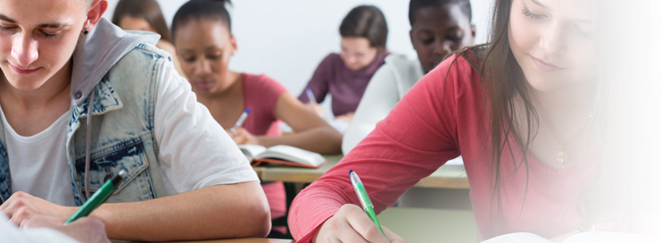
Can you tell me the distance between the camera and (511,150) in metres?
1.06

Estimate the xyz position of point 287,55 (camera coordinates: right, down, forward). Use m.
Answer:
(-0.31, -0.47, 4.53)

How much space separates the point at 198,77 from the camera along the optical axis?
2347 millimetres

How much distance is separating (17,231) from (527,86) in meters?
0.89

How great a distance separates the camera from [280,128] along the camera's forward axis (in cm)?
264

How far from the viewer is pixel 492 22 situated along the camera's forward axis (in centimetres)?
105

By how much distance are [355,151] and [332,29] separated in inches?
138

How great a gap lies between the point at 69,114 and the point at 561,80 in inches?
33.6

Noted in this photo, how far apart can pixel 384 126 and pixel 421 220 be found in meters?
0.96

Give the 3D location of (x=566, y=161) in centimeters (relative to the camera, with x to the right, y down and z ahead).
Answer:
(39, 7, 104)

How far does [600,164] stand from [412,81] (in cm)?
130

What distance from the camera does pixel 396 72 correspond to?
230 centimetres

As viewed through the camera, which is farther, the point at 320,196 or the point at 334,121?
the point at 334,121

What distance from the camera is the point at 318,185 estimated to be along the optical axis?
0.99 meters

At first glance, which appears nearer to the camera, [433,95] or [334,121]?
[433,95]

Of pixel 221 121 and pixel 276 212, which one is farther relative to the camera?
pixel 221 121

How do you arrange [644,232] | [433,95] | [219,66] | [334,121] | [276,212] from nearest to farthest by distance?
[644,232] < [433,95] < [276,212] < [219,66] < [334,121]

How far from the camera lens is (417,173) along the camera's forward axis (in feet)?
3.53

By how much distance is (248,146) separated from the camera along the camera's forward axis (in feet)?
6.29

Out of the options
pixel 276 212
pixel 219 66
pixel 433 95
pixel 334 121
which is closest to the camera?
pixel 433 95

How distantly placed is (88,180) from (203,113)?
0.24m

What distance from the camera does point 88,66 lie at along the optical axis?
115cm

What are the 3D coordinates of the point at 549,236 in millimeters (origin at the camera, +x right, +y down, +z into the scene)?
(359, 188, 1045)
